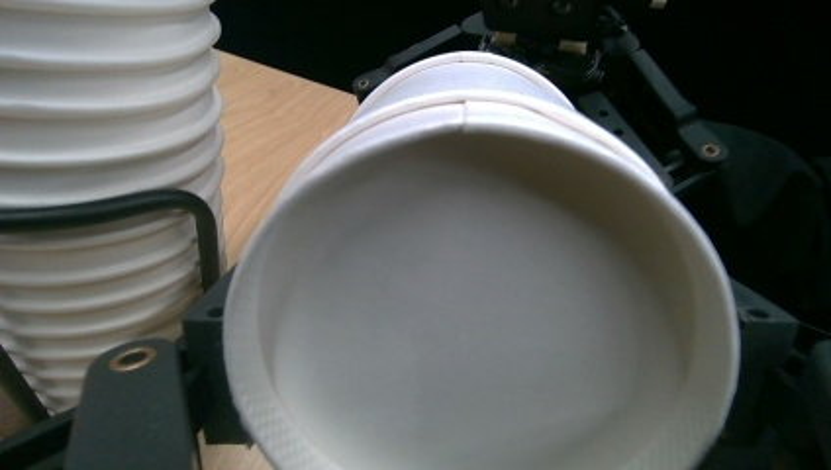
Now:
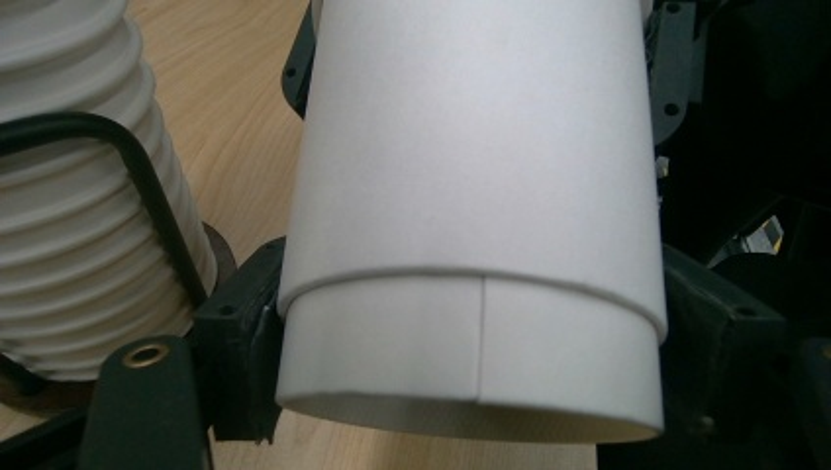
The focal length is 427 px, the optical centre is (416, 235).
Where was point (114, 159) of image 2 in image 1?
[188, 226]
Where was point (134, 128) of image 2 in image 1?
[206, 202]
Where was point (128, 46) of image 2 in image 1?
[214, 138]
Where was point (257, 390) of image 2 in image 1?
on the gripper
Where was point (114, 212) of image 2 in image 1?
[175, 270]
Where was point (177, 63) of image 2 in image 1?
hidden
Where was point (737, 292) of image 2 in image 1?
on the gripper
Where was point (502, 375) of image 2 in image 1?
[516, 419]
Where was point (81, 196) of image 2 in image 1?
[154, 255]
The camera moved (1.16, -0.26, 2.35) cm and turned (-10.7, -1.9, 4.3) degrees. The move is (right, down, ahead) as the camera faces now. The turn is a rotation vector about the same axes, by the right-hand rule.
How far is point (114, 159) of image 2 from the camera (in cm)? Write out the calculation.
Same point in image 1: (188, 226)
Lens distortion: small
With the camera's turn undone = (188, 226) rotated by (10.7, 1.9, -4.3) degrees = (199, 163)
Parallax in x = 199 − 114 = 85 px
Pixels from centre = 199 − 416 = -217 px
Depth = (focal length × move right − pixels from centre × move ahead) / parallax = (427 × 1.16 − (-217) × 2.35) / 85 = (495.32 − (-509.95)) / 85 = 1005.27 / 85 = 11.8 cm
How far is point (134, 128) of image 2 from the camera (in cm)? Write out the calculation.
Same point in image 1: (206, 202)
Lens distortion: small
With the camera's turn undone = (206, 202) rotated by (10.7, 1.9, -4.3) degrees = (213, 137)
Parallax in x = 213 − 134 = 79 px
Pixels from centre = 213 − 416 = -203 px
Depth = (focal length × move right − pixels from centre × move ahead) / parallax = (427 × 1.16 − (-203) × 2.35) / 79 = (495.32 − (-477.05)) / 79 = 972.37 / 79 = 12.3 cm
